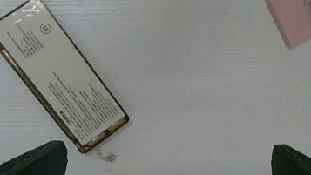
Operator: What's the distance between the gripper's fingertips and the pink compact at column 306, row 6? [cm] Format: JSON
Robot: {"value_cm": 25}
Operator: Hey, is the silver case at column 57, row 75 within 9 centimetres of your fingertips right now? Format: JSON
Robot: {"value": false}
